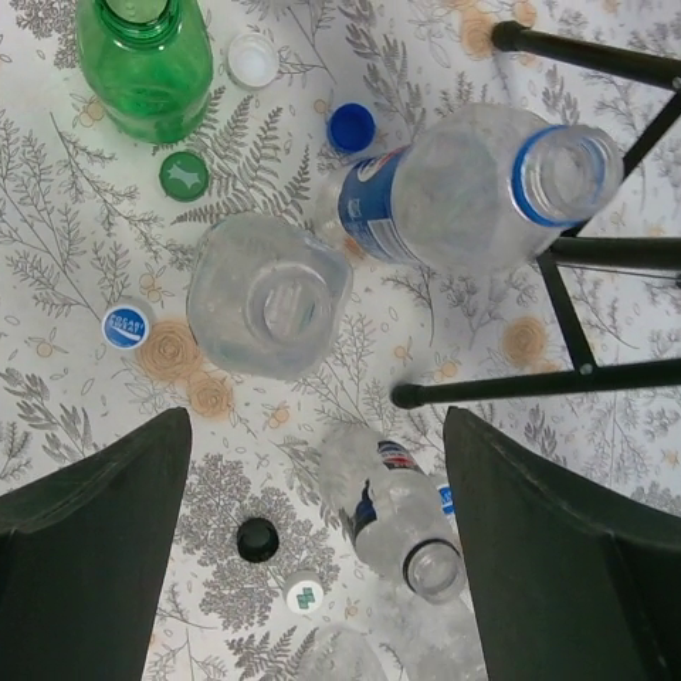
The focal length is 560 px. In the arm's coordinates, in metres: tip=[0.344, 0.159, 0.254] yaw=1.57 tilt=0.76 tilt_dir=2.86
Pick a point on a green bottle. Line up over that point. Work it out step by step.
Green bottle: pixel (144, 48)
Spot straight below the gripper: (273, 369)
Error right in the image: about -0.043 m
Error up in the image: about 0.120 m
Image right, in the arm's axes = (cos(yaw), sin(yaw)) = (cos(1.57), sin(1.57)) = (0.001, 1.000)
Image up, in the arm's axes = (-sin(yaw), cos(yaw)) = (-1.000, 0.001)
Move = error right * image right + error up * image up = -0.043 * (0.001, 1.000) + 0.120 * (-1.000, 0.001) = (-0.120, -0.043) m
Goal = tip + move = (0.344, 0.159) + (-0.120, -0.043) = (0.224, 0.116) m
Length of the move = sqrt((-0.120)^2 + (-0.043)^2) = 0.127 m
Lined up to begin with (within 0.02 m)? 0.127 >= 0.02, so no
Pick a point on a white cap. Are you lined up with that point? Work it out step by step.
White cap: pixel (254, 63)
Spot straight below the gripper: (273, 369)
Error right in the image: about 0.017 m (as if seen from straight overhead; perspective puts the point's pixel left of the landing spot)
Error up in the image: about 0.163 m
Image right, in the arm's axes = (cos(yaw), sin(yaw)) = (cos(1.57), sin(1.57)) = (0.001, 1.000)
Image up, in the arm's axes = (-sin(yaw), cos(yaw)) = (-1.000, 0.001)
Move = error right * image right + error up * image up = 0.017 * (0.001, 1.000) + 0.163 * (-1.000, 0.001) = (-0.163, 0.017) m
Goal = tip + move = (0.344, 0.159) + (-0.163, 0.017) = (0.181, 0.176) m
Length of the move = sqrt((-0.163)^2 + 0.017^2) = 0.164 m
Lined up (within 0.02 m)? 0.164 >= 0.02, so no
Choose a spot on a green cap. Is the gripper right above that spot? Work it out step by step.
Green cap: pixel (185, 170)
Spot straight below the gripper: (273, 369)
Error right in the image: about -0.027 m
Error up in the image: about 0.096 m
Image right, in the arm's axes = (cos(yaw), sin(yaw)) = (cos(1.57), sin(1.57)) = (0.001, 1.000)
Image up, in the arm's axes = (-sin(yaw), cos(yaw)) = (-1.000, 0.001)
Move = error right * image right + error up * image up = -0.027 * (0.001, 1.000) + 0.096 * (-1.000, 0.001) = (-0.096, -0.027) m
Goal = tip + move = (0.344, 0.159) + (-0.096, -0.027) = (0.248, 0.132) m
Length of the move = sqrt((-0.096)^2 + (-0.027)^2) = 0.100 m
Lined up (within 0.02 m)? 0.100 >= 0.02, so no
